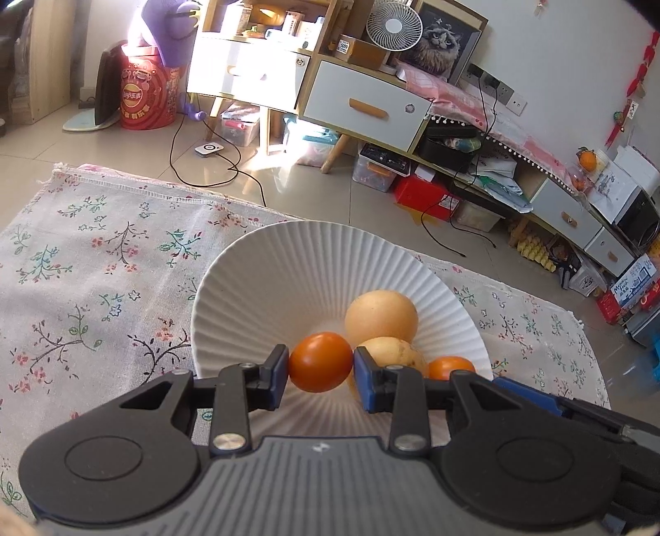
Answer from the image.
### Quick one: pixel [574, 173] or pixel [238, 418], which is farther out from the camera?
Pixel [574, 173].

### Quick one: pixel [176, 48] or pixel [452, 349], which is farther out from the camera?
Pixel [176, 48].

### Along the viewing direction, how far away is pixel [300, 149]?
Approximately 101.8 cm.

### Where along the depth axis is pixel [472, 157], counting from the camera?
Approximately 89.4 cm.

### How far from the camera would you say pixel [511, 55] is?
Approximately 79.0 cm.

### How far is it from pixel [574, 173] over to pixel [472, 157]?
Approximately 68.7 cm.

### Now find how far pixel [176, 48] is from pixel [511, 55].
Approximately 125.8 cm.

